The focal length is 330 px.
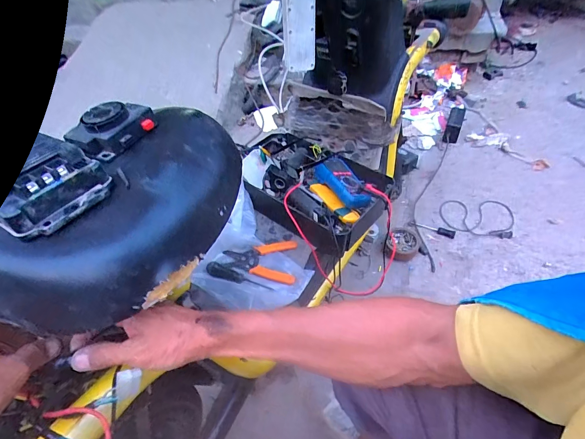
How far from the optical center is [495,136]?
138.9 centimetres

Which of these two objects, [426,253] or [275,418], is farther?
[426,253]

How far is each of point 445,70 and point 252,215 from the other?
144.6cm

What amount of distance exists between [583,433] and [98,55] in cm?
213.6

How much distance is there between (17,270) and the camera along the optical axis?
270 mm

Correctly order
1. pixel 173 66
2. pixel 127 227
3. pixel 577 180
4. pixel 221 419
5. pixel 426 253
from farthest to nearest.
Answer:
pixel 173 66 > pixel 577 180 > pixel 426 253 > pixel 221 419 > pixel 127 227

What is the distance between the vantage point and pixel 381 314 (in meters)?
0.358

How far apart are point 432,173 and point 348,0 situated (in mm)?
840

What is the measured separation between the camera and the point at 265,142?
847 mm

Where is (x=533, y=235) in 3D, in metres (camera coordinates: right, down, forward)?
(0.776, 0.050, 1.077)

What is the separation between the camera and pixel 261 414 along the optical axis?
76.6cm

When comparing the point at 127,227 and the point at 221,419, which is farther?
the point at 221,419

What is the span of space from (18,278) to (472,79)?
1.965 meters

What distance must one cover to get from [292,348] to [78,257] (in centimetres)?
22.0

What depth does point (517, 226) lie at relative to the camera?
3.613ft

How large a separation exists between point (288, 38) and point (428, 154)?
0.907 metres

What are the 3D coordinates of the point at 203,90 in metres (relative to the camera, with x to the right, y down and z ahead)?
(-0.420, -0.605, 1.573)

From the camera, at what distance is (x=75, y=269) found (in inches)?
10.99

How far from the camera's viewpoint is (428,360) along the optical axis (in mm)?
344

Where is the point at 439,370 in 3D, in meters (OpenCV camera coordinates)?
(0.151, 0.155, 0.344)

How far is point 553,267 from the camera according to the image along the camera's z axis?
3.279 ft

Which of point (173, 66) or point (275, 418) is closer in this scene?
point (275, 418)

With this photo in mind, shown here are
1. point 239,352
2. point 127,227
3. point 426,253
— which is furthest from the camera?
point 426,253
